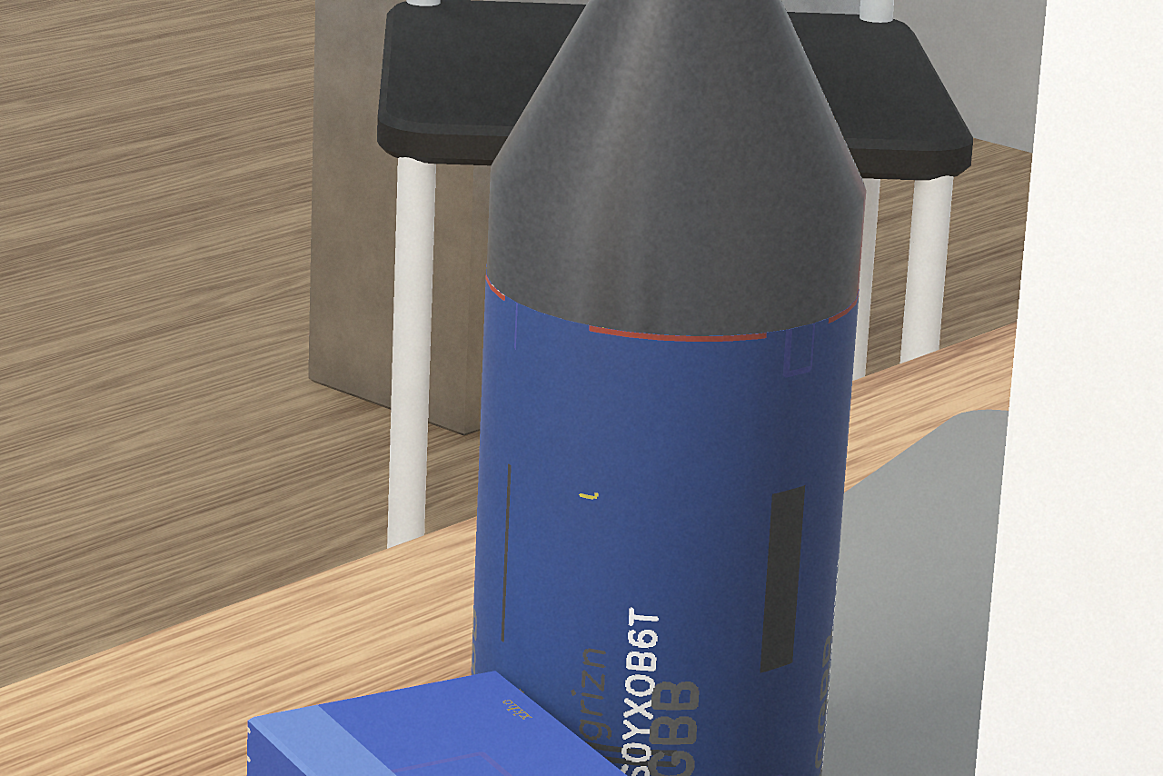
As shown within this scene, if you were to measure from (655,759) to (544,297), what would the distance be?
7.8cm

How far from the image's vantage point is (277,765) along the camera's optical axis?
0.515 m

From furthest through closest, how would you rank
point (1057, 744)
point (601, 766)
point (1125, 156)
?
1. point (601, 766)
2. point (1057, 744)
3. point (1125, 156)

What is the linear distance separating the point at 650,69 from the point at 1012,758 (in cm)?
13.5

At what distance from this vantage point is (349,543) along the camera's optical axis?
284.8cm

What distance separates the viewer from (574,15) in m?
2.743

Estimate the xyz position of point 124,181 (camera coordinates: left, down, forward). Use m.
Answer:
(0.535, -0.242, 3.876)

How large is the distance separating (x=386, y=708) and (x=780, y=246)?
0.097 metres

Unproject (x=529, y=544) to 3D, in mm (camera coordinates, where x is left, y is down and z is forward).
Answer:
(8, 25, 532)

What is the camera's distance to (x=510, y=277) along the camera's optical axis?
1.720ft

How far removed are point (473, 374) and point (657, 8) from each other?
8.491 ft

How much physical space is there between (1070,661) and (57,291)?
3118mm

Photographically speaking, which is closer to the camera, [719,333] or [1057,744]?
[1057,744]

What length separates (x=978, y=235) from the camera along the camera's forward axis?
12.540 feet

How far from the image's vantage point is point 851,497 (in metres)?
0.729

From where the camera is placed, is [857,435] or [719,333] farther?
[857,435]

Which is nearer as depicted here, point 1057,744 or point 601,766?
point 1057,744

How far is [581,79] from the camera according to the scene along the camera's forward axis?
51.6cm

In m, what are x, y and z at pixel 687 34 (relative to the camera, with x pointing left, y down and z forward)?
(-0.016, -0.054, 0.510)

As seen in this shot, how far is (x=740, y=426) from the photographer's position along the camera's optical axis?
51.8cm

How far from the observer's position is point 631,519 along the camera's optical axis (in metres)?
0.522

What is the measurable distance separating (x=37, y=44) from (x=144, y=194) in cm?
73.4

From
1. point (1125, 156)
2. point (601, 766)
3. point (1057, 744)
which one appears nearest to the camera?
point (1125, 156)
